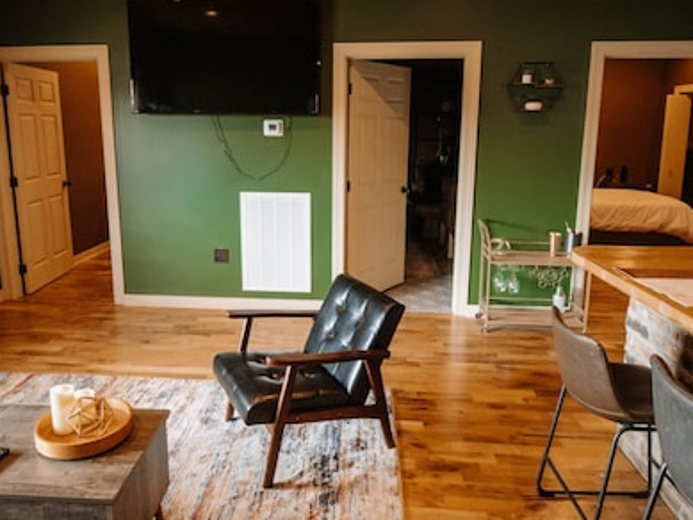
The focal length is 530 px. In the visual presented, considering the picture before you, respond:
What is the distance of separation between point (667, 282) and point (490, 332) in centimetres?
215

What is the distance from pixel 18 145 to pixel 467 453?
4.41 meters

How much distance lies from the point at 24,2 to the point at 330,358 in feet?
13.0

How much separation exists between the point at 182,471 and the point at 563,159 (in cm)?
343

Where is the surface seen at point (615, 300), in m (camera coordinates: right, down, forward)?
(2.38, 0.35, 4.91)

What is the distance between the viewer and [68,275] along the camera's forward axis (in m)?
5.40

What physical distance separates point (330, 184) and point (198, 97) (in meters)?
1.23

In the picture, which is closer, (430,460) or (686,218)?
(430,460)

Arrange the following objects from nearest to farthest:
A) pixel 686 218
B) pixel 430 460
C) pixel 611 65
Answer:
pixel 430 460 → pixel 686 218 → pixel 611 65

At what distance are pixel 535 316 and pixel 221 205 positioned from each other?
2.66 metres

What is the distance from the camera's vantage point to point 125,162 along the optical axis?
4.30 meters

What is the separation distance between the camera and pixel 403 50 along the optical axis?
4032 mm

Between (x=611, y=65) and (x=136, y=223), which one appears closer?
(x=136, y=223)

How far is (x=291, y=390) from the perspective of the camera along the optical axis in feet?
7.34

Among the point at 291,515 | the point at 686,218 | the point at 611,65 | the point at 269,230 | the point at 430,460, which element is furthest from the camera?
the point at 611,65

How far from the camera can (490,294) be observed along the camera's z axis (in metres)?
4.41

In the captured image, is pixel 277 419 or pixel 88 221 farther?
pixel 88 221

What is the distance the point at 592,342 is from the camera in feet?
5.76

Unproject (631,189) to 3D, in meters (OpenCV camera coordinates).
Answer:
(3.81, -0.96, 7.35)

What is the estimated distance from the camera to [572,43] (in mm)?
3977

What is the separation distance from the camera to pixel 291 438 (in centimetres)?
266

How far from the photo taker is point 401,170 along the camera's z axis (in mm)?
5050

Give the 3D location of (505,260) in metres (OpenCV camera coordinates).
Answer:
(1.15, 0.00, 3.98)
